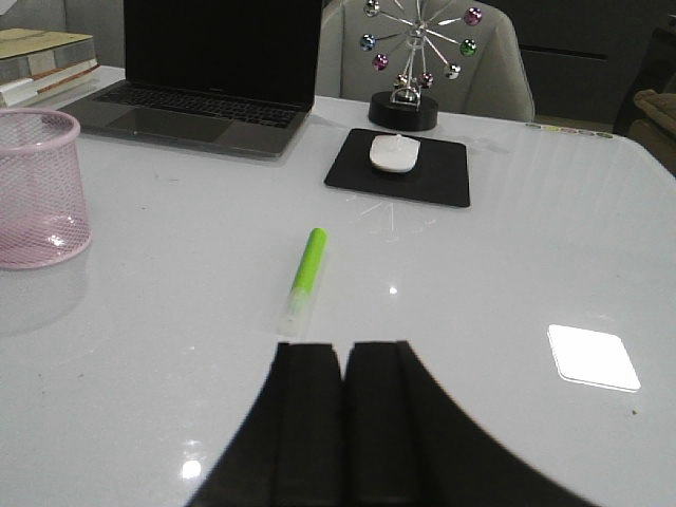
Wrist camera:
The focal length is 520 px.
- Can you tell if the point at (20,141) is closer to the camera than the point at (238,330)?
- no
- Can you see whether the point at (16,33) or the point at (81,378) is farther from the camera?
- the point at (16,33)
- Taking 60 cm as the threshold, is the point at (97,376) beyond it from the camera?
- no
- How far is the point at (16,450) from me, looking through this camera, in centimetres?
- 27.1 cm
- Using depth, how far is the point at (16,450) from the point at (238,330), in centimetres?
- 14.2 cm
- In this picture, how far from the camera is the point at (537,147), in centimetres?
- 75.8 cm
